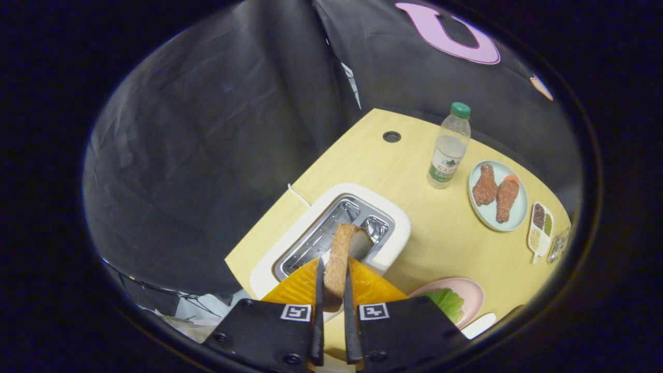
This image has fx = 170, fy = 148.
Check whether the distance from the camera to the point at (x=275, y=211) is below 0.9 meters. Answer in JSON.
Answer:
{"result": true}
Does the point at (x=344, y=98) lie farther from the camera than the point at (x=311, y=69)? Answer in JSON.
Answer:
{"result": true}
Let me know the depth of the point at (x=283, y=98). (in m) Round it. Answer in JSON.
Answer:
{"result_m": 0.46}
As seen in the photo, which lies farther from the camera: the point at (x=274, y=76) or the point at (x=245, y=215)? Answer in JSON.
Answer:
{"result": "point at (x=245, y=215)"}
At what distance from the camera does the point at (x=366, y=145) appear? (in m) Round it. Answer in JSON.
Answer:
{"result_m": 0.49}
Distance of the point at (x=274, y=76) relative to the point at (x=344, y=98)? (in m) Round it. Answer in JSON.
Answer:
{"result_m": 0.33}
